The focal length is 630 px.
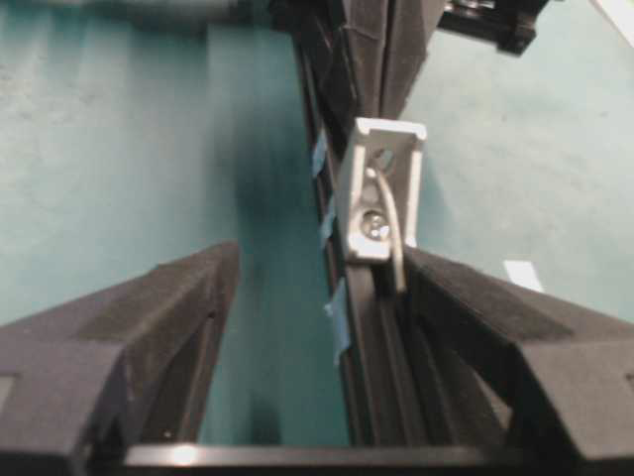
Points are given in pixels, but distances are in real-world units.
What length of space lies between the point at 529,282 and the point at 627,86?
0.561 ft

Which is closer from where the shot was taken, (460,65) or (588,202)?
(588,202)

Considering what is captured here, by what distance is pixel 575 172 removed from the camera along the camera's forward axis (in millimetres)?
275

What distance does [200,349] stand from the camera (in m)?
0.14

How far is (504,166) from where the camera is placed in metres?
0.27

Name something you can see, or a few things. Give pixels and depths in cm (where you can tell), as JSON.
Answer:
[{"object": "wire", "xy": [395, 236]}, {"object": "fitting", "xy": [381, 189], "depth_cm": 17.3}]

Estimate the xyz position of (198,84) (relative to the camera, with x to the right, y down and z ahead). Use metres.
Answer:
(-0.046, -0.063, 0.267)

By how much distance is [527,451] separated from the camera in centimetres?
9.0

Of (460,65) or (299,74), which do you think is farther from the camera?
(460,65)

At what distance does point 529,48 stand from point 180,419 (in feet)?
0.98

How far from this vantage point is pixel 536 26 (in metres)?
0.36

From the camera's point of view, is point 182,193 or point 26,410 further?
point 182,193

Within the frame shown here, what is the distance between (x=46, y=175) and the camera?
0.22m

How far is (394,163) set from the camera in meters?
0.18

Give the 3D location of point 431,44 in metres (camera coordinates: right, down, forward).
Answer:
(0.065, -0.098, 0.327)

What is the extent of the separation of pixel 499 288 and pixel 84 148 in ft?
0.54

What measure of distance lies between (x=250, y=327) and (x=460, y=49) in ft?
0.69

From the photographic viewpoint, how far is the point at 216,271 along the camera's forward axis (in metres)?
0.15
